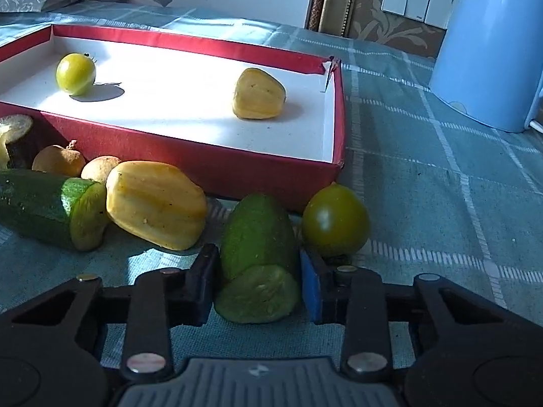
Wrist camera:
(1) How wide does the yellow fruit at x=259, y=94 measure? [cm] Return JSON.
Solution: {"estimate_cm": 4.2}
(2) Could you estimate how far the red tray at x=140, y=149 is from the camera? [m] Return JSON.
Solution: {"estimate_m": 0.197}
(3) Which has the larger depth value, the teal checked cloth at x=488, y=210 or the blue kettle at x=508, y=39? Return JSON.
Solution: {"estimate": "blue kettle"}
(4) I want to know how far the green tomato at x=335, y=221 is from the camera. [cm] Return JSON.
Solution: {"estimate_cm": 17.2}
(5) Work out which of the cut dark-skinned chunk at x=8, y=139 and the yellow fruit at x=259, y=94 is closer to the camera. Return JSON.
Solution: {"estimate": "cut dark-skinned chunk"}
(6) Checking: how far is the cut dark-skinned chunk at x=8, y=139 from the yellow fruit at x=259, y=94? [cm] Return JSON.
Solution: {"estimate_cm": 18.4}
